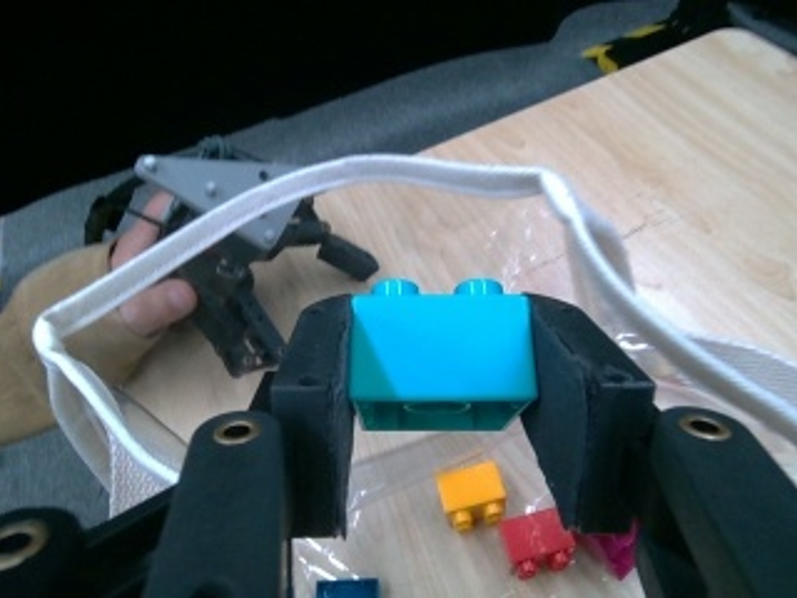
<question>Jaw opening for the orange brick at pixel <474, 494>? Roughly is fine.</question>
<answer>I'd say 3 cm.</answer>
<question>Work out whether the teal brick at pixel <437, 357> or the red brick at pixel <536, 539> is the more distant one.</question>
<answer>The more distant is the red brick.</answer>
